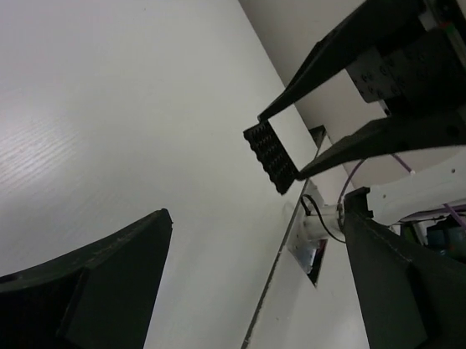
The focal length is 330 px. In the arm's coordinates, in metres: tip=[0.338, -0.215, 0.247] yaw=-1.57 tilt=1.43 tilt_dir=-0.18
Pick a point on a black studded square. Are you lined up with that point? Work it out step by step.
Black studded square: pixel (271, 155)
Spot straight below the gripper: (41, 278)
Error right in the picture ≈ 0.045 m
Error up in the picture ≈ 0.063 m
Picture right, in the arm's axes = (cos(yaw), sin(yaw)) = (cos(-1.57), sin(-1.57)) = (0.001, -1.000)
Picture up, in the arm's axes = (-sin(yaw), cos(yaw)) = (1.000, 0.001)
Move = error right × picture right + error up × picture up = 0.045 × (0.001, -1.000) + 0.063 × (1.000, 0.001) = (0.063, -0.045) m
Target = tip + move = (0.338, -0.215) + (0.063, -0.045) = (0.401, -0.260) m
Distance to move = √(0.063² + (-0.045)²) = 0.077 m
Lined up (within 0.02 m)? 0.077 ≥ 0.02, so no
